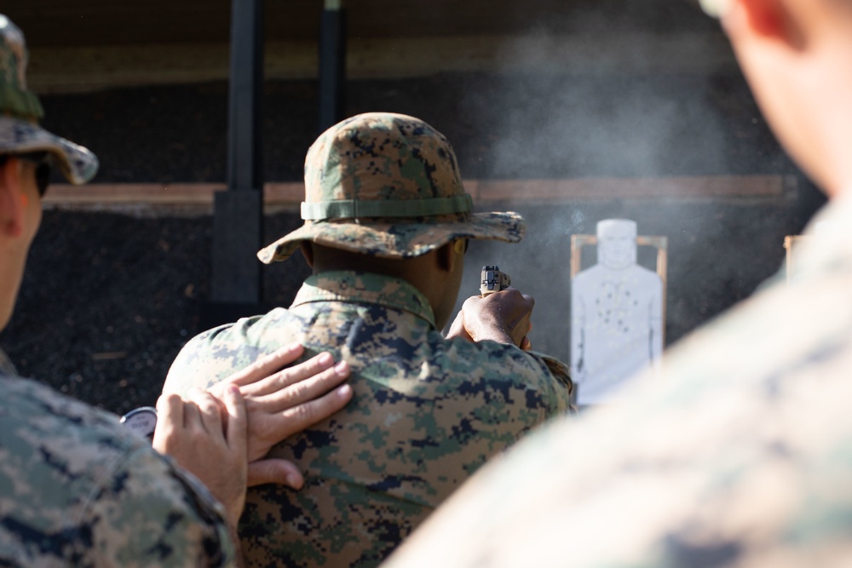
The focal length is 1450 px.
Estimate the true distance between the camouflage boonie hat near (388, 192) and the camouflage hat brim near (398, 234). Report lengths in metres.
around 0.06 meters
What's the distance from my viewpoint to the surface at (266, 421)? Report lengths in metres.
around 1.57 meters
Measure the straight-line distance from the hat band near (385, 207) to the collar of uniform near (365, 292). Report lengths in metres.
around 0.12 meters
